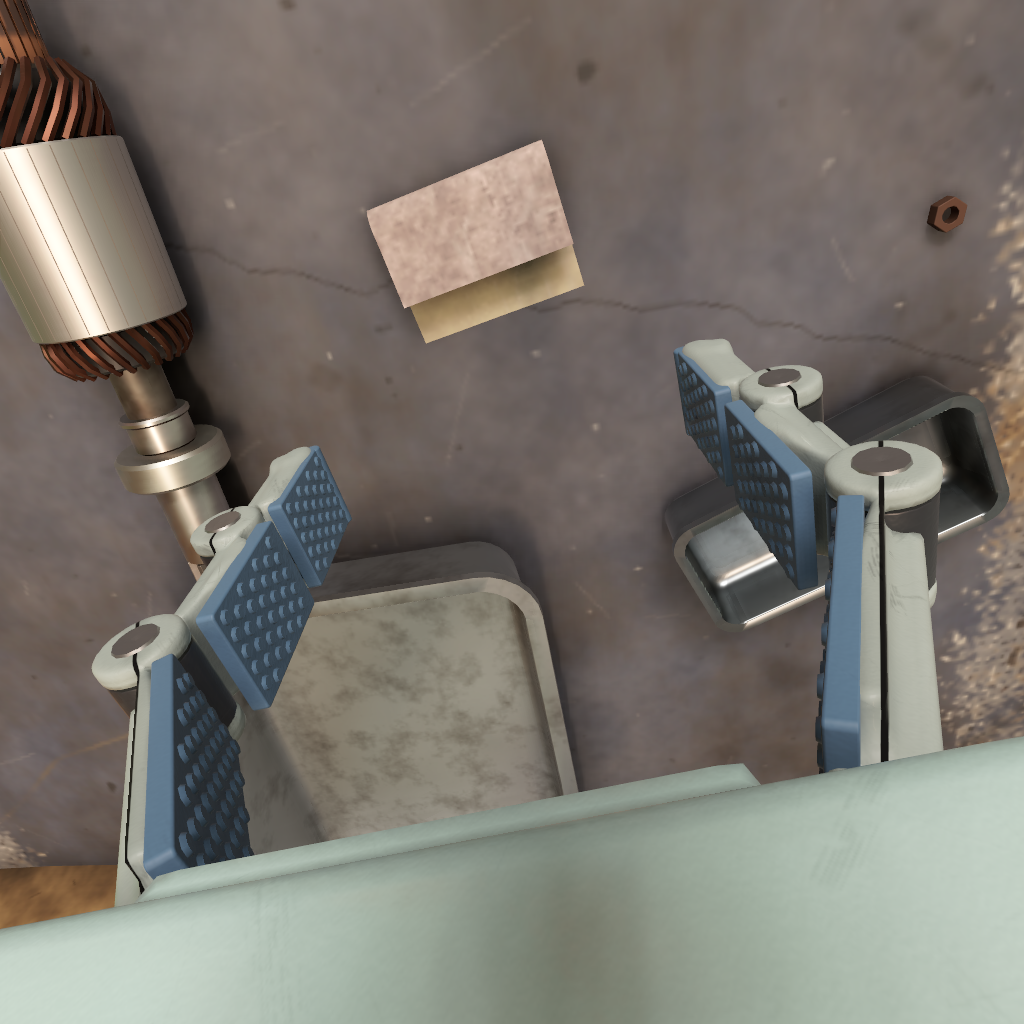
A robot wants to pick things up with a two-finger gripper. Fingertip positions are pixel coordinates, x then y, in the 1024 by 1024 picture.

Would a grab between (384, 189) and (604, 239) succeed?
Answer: No

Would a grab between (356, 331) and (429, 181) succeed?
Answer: No

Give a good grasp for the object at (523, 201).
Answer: [[441, 143], [497, 299]]

